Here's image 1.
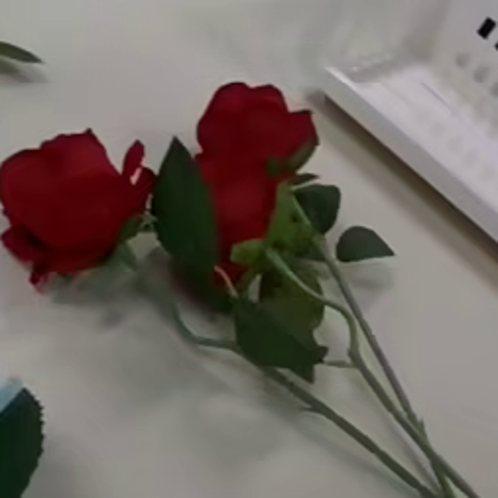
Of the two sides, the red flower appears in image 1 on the left.
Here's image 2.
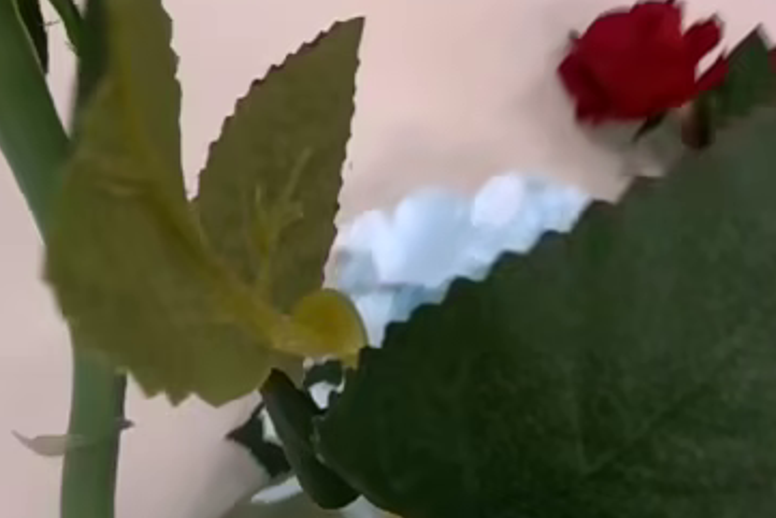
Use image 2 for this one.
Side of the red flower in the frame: right.
